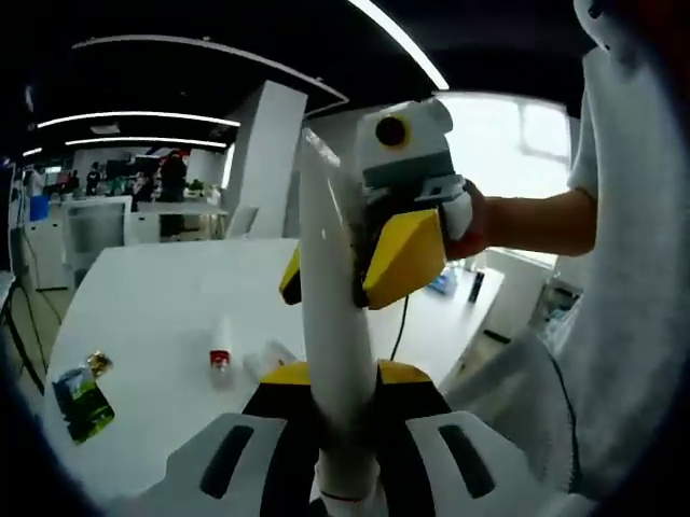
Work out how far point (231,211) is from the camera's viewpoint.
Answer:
267.9 cm
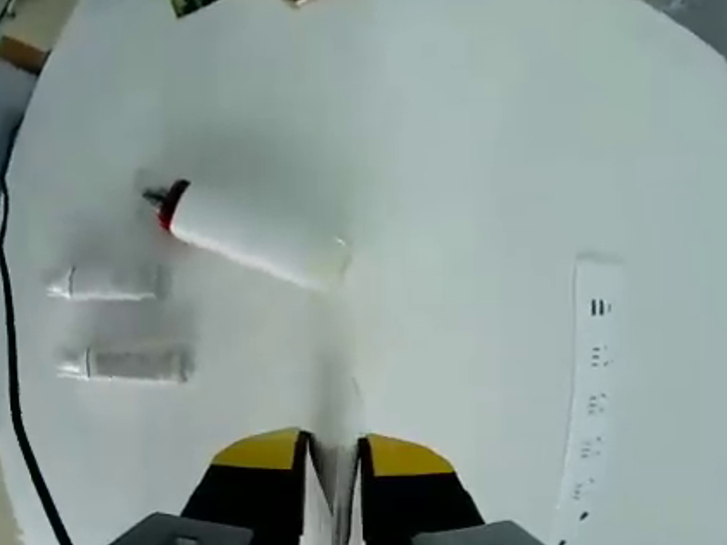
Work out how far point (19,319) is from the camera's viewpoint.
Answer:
22.5 cm
